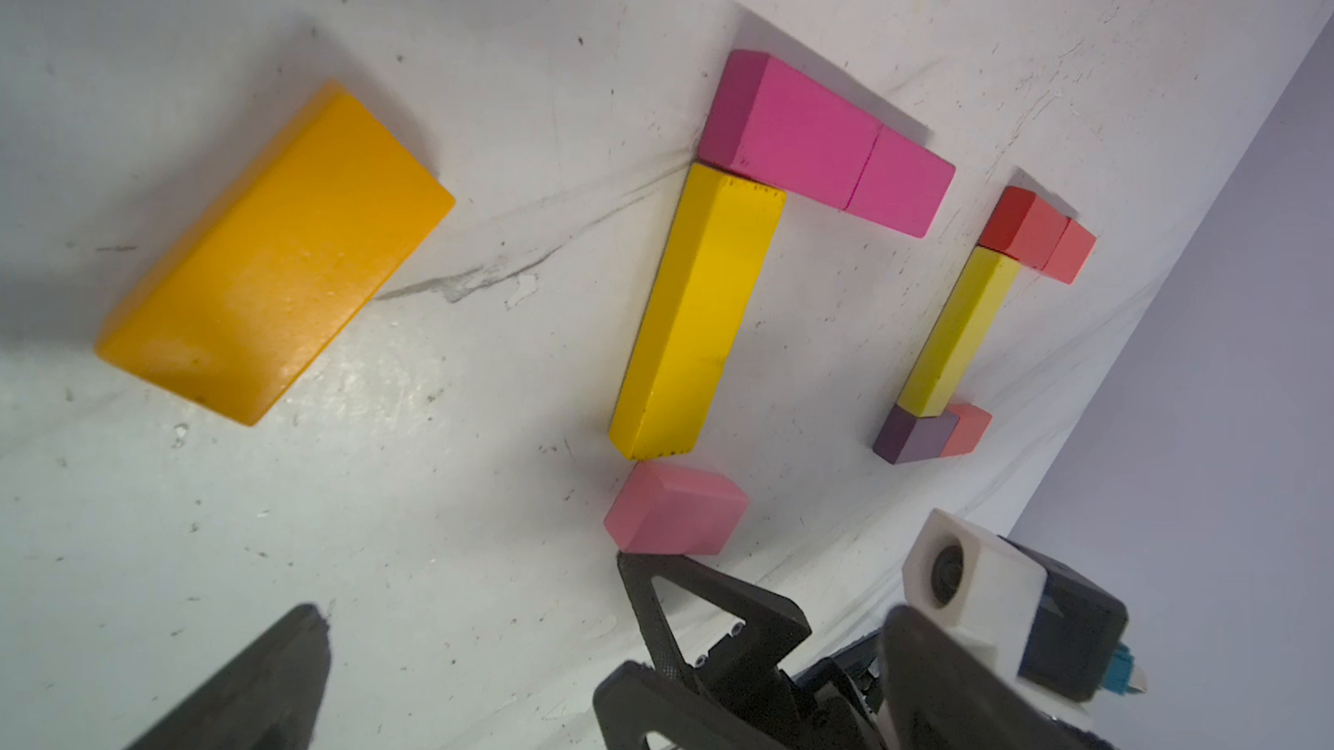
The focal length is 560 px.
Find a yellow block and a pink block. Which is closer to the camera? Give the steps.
Yellow block: at (296, 245), depth ≈ 10.1 cm
Pink block: at (674, 512), depth ≈ 20.6 cm
Depths: 10.1 < 20.6
Closer to the camera: yellow block
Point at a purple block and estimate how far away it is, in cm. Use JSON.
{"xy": [910, 437], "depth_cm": 30.4}
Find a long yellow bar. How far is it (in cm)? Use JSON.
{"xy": [987, 276], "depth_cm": 27.7}
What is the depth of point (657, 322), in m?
0.171
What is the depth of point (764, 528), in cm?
28.3
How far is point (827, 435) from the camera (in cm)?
27.9
